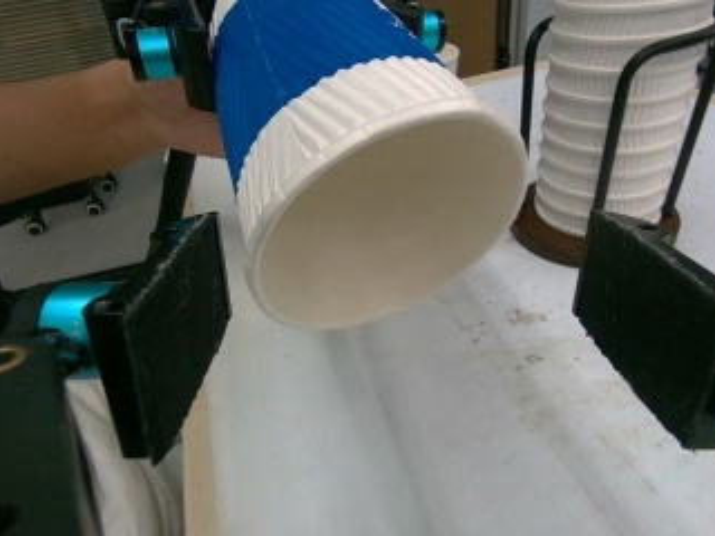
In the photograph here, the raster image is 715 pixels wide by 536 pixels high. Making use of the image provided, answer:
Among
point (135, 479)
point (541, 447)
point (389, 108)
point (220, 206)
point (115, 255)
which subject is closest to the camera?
point (389, 108)

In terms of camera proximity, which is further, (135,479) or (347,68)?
(135,479)

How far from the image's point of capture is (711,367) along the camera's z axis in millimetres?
68

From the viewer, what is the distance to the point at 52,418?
55 mm

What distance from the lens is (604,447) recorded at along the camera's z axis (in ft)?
0.661

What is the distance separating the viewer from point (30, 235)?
1.679 metres

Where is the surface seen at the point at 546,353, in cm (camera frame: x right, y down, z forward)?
(9.6, 4.4, 24.6)

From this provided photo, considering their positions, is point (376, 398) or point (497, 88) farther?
point (497, 88)

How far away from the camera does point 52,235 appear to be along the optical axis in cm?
166.1

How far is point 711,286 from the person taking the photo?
0.069m

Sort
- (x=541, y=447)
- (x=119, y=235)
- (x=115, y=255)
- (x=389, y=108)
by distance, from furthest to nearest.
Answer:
(x=119, y=235), (x=115, y=255), (x=541, y=447), (x=389, y=108)

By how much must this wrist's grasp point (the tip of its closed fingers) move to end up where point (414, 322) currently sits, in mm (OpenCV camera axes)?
(22, 25, 165)

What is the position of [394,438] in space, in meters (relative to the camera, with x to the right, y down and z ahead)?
(0.017, 0.077, 0.219)

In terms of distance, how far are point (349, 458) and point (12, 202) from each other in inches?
13.46

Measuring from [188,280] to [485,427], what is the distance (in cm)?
17.0

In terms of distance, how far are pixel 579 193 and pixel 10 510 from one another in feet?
0.979

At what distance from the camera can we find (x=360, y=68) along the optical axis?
0.312ft

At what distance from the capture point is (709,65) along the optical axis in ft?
0.831

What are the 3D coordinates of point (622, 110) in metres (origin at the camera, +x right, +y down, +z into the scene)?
(0.131, -0.078, 0.237)

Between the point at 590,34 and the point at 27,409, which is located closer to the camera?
the point at 27,409

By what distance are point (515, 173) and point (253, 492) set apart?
17.3 centimetres

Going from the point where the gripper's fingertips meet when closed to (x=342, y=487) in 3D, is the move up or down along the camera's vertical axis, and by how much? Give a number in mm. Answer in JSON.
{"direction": "down", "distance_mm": 86}

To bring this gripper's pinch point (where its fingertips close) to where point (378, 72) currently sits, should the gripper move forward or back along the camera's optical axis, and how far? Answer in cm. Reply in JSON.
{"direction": "back", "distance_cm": 1.9}

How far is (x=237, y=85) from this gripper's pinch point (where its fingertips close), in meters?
0.064

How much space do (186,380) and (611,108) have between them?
0.795ft

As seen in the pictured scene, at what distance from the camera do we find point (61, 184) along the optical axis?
350 millimetres

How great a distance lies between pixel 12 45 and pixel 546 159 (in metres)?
2.106
